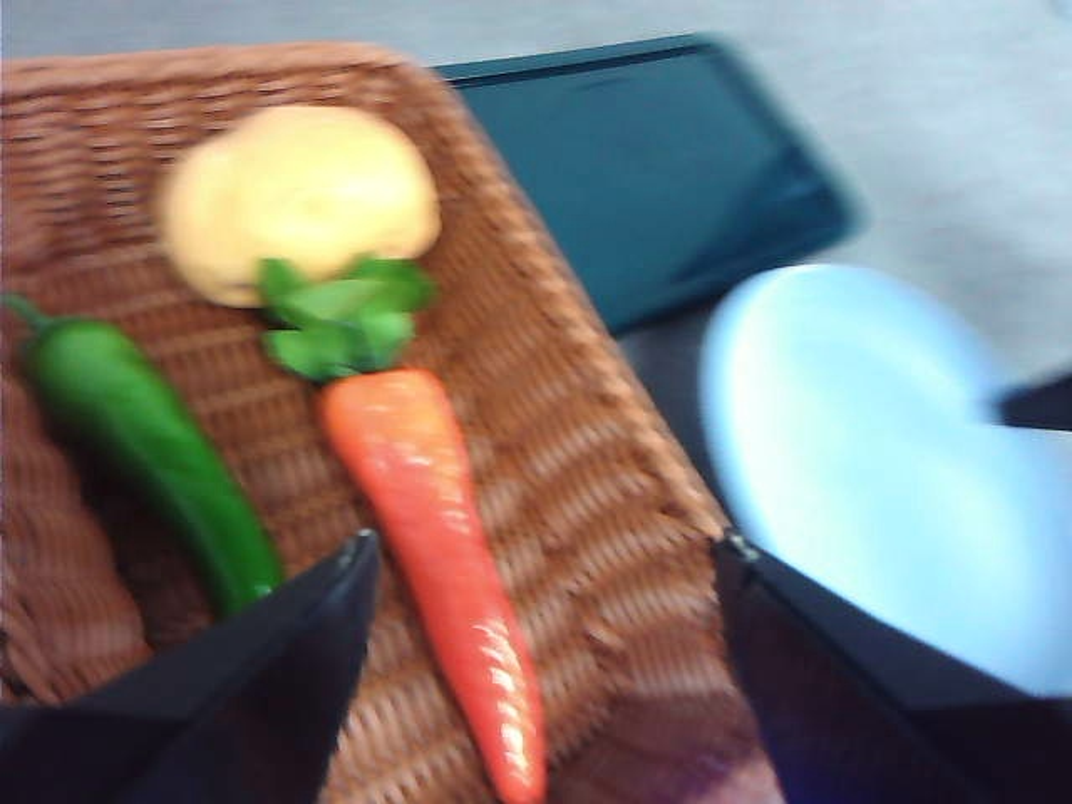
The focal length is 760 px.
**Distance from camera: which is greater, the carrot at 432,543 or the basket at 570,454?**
The basket.

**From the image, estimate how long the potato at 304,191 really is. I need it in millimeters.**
It's 90 millimeters long.

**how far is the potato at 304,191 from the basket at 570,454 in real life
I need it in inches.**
Somewhere around 5 inches.

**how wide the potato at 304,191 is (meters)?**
0.06 meters

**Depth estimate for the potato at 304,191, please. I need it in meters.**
I'd say 0.24 meters.

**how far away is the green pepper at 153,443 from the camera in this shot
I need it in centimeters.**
Looks like 22 centimeters.

